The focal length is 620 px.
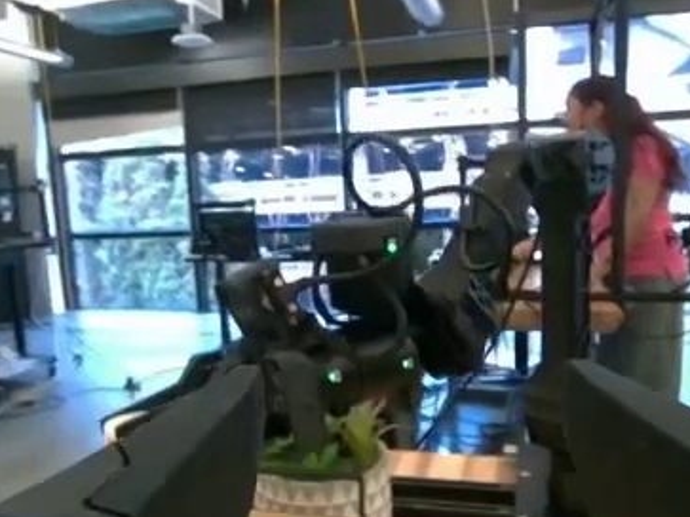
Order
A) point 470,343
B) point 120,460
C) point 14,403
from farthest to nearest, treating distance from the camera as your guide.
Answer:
point 14,403, point 470,343, point 120,460

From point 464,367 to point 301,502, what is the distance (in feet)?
0.615

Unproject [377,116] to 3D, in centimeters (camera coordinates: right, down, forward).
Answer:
(21.7, -94.1, 415.1)

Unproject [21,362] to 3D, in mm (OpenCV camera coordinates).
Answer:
(-1939, 624, 3683)

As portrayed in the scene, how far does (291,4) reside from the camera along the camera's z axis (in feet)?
14.145

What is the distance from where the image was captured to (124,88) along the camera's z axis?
15.043ft

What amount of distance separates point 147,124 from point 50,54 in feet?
2.726

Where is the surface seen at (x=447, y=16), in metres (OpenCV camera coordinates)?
(0.673, -1.583, 4.075)

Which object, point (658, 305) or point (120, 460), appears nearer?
point (120, 460)

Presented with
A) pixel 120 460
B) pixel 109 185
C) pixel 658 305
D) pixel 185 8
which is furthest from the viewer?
pixel 109 185

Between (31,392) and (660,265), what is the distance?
3382mm

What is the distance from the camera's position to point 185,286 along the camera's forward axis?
4487 millimetres

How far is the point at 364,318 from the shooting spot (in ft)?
1.411

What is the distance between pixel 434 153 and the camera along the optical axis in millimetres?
4085

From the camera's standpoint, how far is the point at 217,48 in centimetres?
443.0

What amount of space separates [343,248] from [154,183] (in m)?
4.328

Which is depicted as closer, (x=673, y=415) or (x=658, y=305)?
(x=673, y=415)

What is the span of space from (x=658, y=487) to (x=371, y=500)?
1.655 feet

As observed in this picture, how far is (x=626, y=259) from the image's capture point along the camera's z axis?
1941mm

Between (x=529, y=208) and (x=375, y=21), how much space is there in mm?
3945

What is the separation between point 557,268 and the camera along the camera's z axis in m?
0.596

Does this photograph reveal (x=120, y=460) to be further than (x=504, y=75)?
No

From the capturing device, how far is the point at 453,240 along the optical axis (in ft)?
1.702
